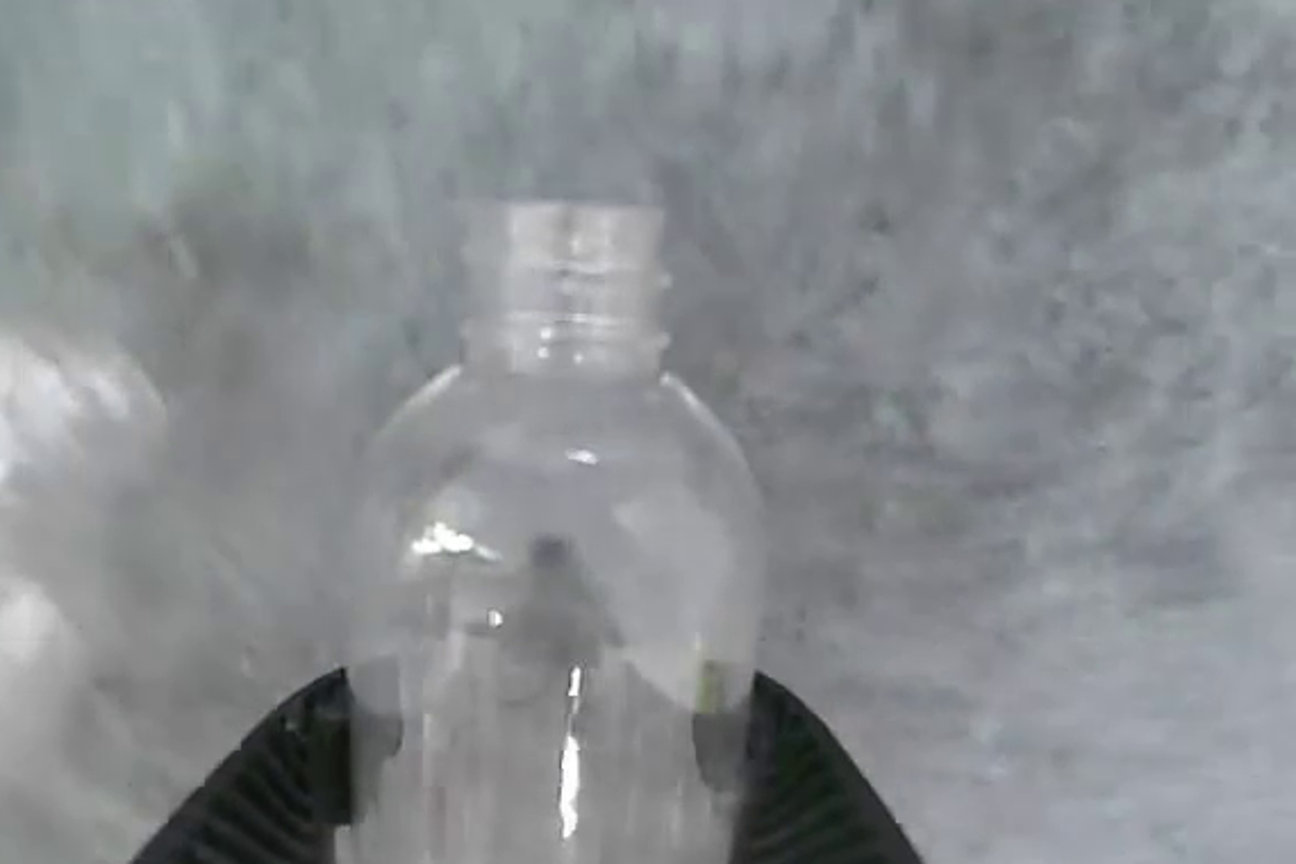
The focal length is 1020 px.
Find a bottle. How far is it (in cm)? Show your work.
Location: (560, 553)
Edges: (352, 635), (754, 651)
Span in the image = √((754 − 352)² + (651 − 635)²) = 402 px
Real span ≈ 4.7 cm
Depth = focal length × real span ÷ span in the image = 1020 × 4.7 ÷ 402 = 11.9 cm
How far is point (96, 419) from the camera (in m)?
0.115
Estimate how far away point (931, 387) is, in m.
0.122
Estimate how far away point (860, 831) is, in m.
0.099
